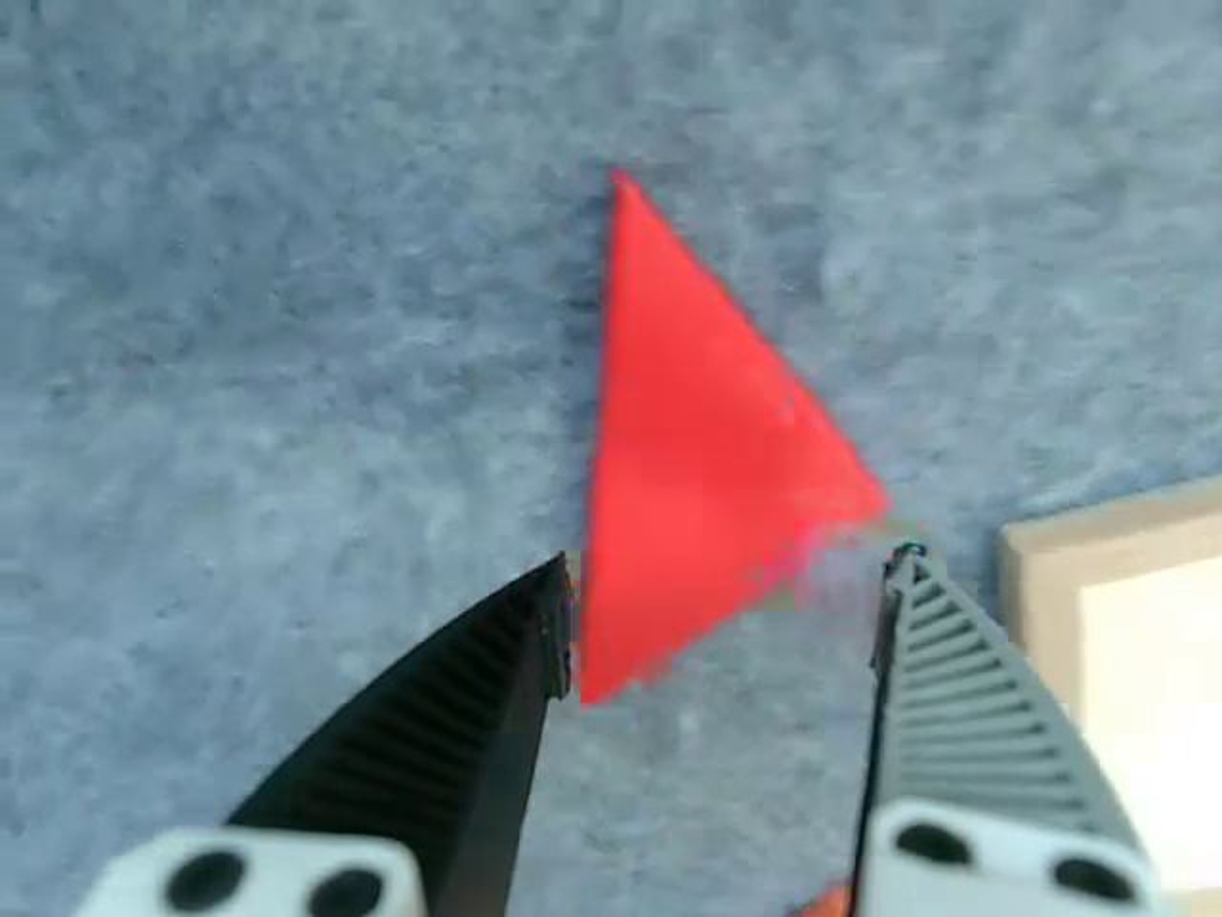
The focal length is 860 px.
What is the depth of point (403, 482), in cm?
14.2
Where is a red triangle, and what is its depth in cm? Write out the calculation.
Pixel: (722, 463)
Opposite edges: (600, 438), (859, 459)
Apparent span = sqrt((859 - 600)^2 + (459 - 438)^2) = 260 px
Actual span ≈ 4.3 cm
Distance = focal length * actual span / apparent span = 860 * 4.3 / 260 = 14.2 cm
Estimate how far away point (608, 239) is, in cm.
12.4
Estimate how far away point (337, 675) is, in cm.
16.1
